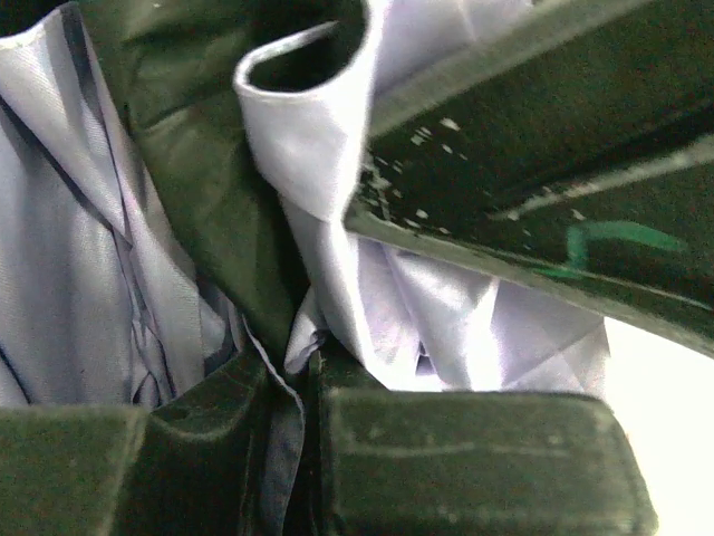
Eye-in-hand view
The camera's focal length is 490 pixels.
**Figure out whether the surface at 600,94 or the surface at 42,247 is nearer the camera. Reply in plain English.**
The surface at 600,94 is closest.

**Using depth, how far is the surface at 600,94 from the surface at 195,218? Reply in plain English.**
roughly 0.074 m

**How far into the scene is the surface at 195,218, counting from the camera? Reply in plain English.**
It's 0.098 m away.

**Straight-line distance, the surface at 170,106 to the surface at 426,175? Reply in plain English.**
0.051 m

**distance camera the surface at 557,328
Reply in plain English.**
It's 0.133 m away.

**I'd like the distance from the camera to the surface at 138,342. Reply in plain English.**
That's 0.116 m.

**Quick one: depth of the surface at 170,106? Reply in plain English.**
0.091 m, roughly.

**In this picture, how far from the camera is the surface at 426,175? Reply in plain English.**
0.080 m from the camera.

